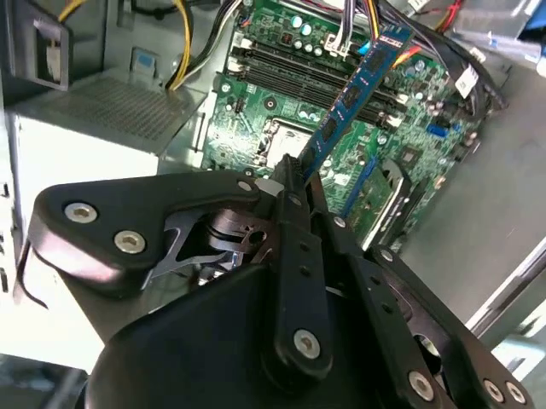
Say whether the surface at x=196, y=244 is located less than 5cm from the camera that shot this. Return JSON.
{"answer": false}

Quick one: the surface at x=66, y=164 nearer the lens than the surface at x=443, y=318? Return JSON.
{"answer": false}

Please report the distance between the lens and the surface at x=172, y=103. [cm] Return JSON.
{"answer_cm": 27}

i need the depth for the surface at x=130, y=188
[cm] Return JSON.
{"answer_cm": 9}

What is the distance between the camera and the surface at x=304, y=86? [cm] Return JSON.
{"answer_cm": 30}

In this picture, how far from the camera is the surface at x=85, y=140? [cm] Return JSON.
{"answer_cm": 19}

